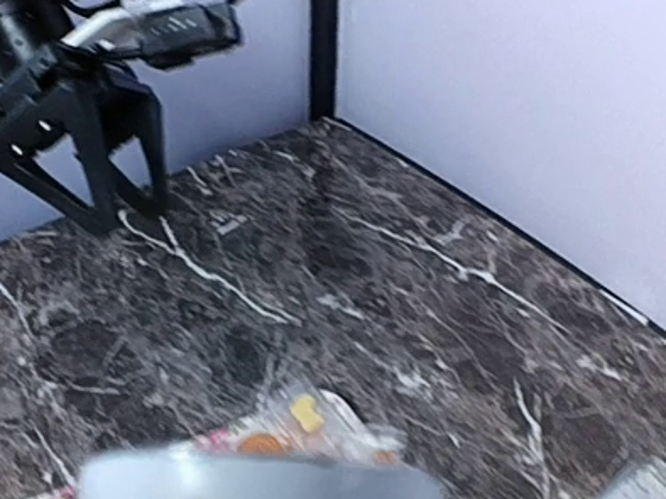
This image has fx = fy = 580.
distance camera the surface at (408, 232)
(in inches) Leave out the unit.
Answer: 24.7
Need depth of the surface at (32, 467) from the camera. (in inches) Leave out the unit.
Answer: 14.9
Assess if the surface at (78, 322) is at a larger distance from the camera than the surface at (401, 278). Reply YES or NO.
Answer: NO
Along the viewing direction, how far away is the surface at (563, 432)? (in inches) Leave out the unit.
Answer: 17.4
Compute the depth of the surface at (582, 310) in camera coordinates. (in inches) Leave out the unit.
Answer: 21.7
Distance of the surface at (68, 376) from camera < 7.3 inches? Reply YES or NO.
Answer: NO
